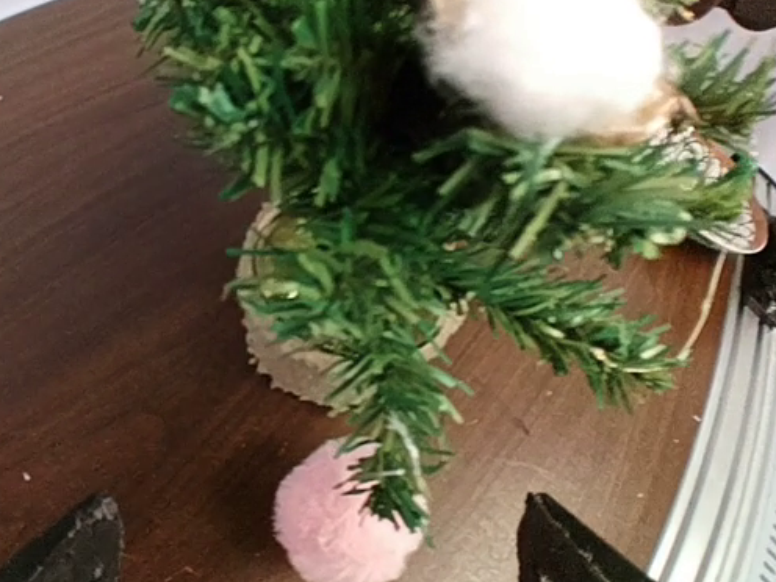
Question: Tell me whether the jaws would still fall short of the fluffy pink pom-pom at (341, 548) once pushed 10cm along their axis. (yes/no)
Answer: No

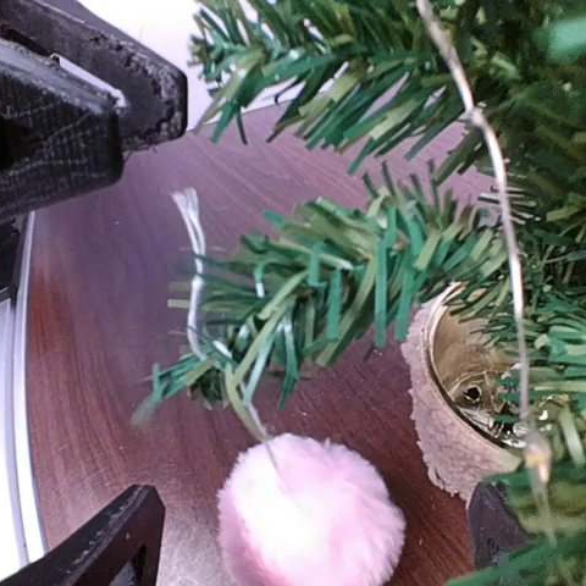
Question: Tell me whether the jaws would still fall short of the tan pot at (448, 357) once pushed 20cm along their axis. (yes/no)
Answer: No

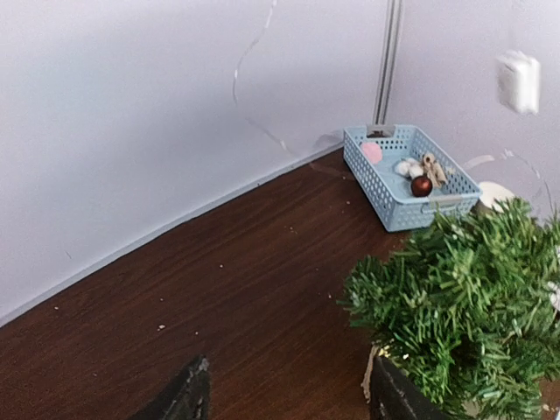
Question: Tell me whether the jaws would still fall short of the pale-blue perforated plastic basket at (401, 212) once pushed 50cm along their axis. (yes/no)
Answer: No

